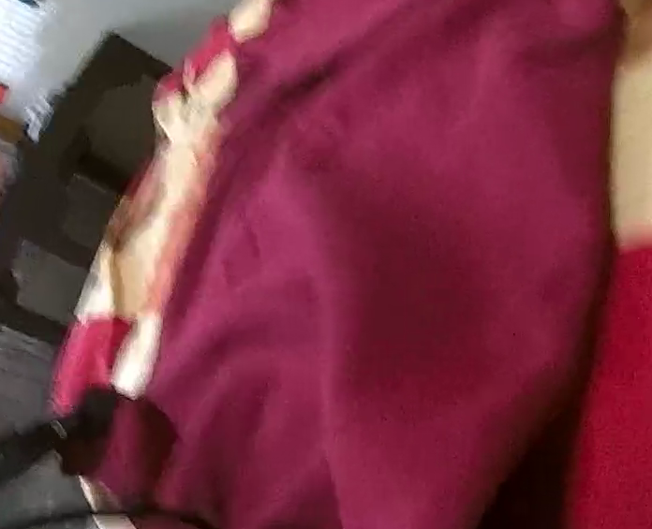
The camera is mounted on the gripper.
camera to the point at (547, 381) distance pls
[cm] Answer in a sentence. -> It's about 13.0 centimetres away.
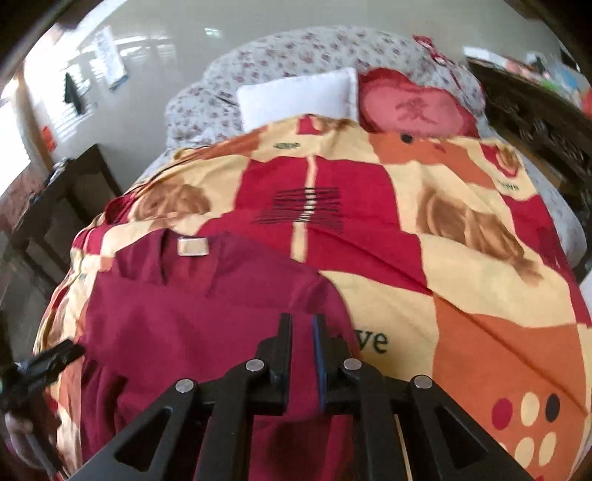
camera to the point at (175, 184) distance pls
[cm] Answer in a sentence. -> It's about 38.3 centimetres away.
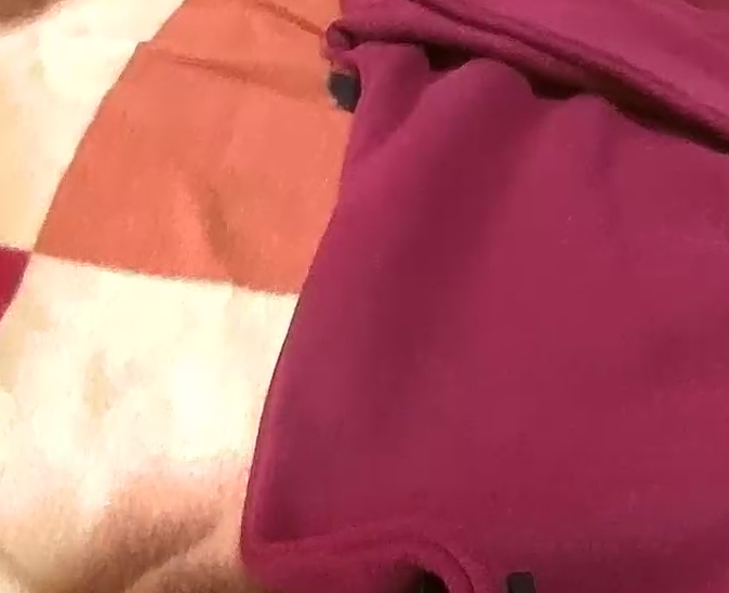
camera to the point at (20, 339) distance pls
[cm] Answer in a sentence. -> It's about 17.0 centimetres away.
